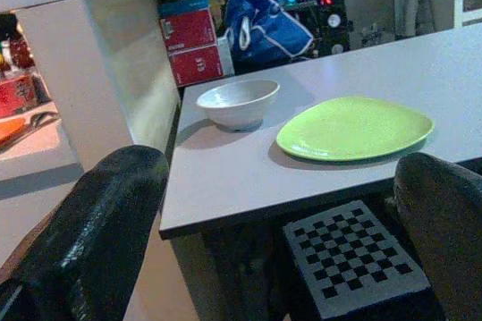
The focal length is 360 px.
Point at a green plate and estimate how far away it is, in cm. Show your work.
Position in the image: (352, 128)
Edges: (283, 128), (433, 128)
Apparent size = 433 - 283 = 150 px
True size ≈ 21.5 cm
Depth = focal length × true size / apparent size = 360 × 21.5 / 150 = 51.6 cm
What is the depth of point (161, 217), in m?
0.43
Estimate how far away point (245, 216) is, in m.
0.41
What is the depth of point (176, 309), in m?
0.67
